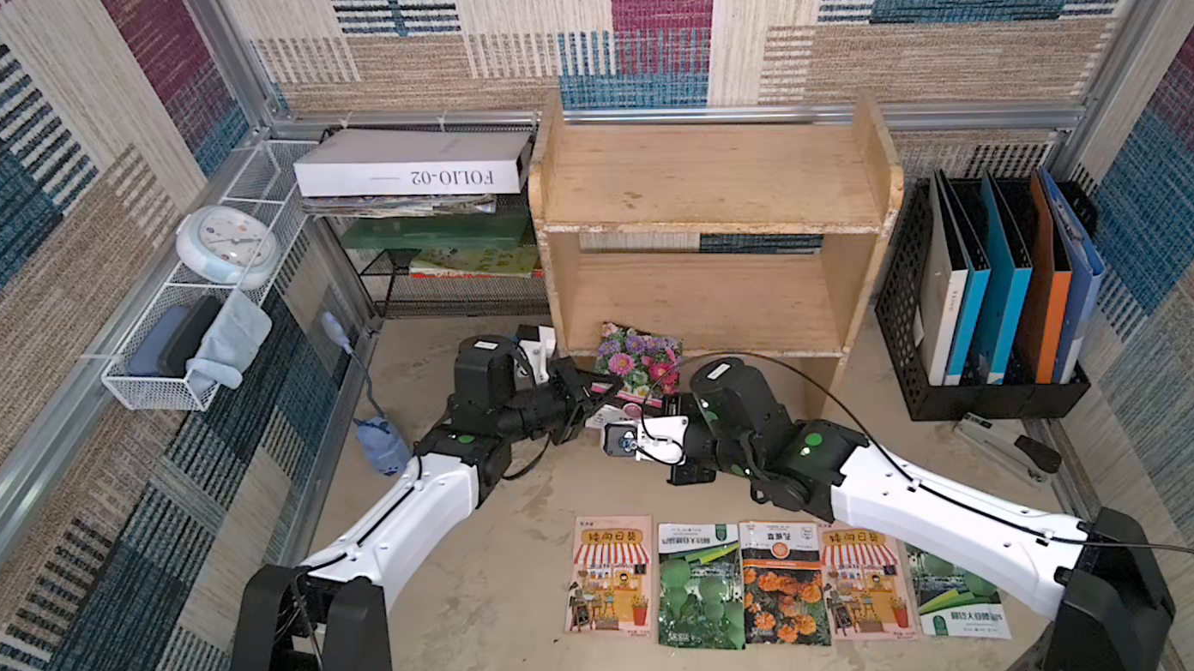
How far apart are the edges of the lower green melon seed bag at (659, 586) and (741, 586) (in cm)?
11.3
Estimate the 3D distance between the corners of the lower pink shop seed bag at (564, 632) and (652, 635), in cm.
11.6
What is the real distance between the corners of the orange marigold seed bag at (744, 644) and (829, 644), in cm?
11.0
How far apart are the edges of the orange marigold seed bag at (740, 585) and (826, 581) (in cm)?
11.8
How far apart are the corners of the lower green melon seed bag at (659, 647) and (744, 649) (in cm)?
11.1
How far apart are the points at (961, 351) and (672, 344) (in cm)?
43.3
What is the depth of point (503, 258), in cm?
103.0
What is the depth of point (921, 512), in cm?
51.8
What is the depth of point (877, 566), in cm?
90.6
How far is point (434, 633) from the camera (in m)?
0.855
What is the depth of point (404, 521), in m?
0.530
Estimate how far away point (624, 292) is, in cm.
95.4
